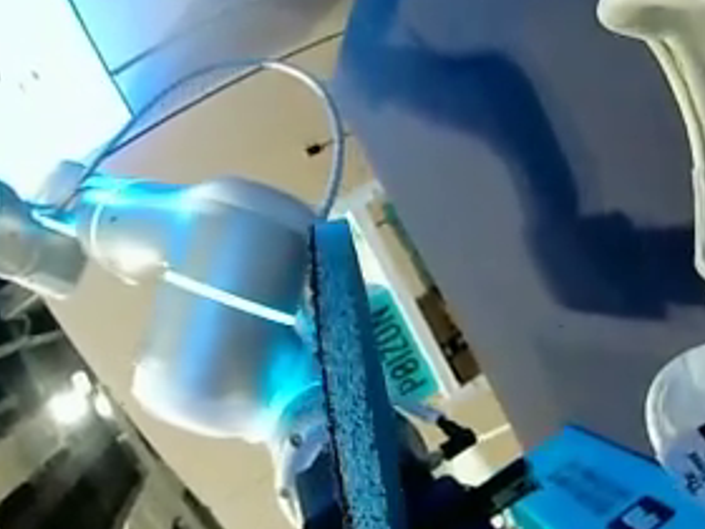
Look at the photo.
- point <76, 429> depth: 5.95 m
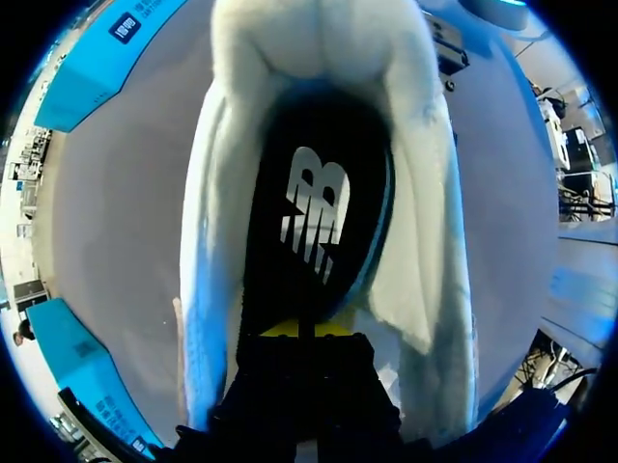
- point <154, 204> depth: 0.14 m
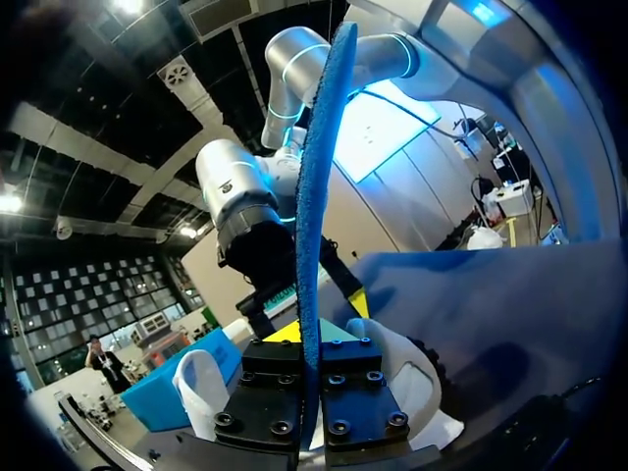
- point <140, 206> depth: 5.29 m
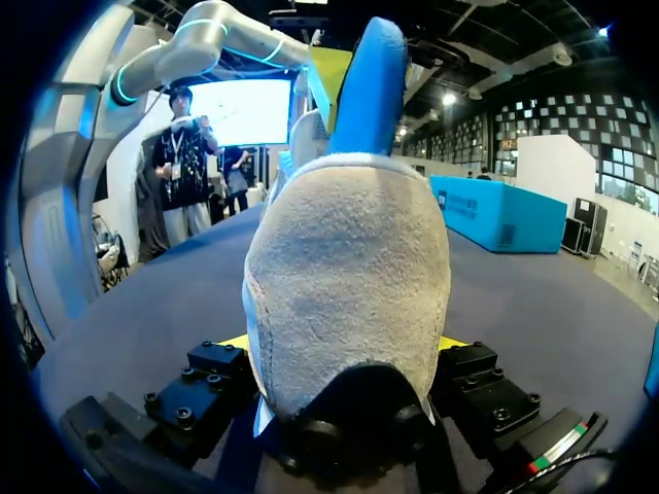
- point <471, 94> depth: 4.13 m
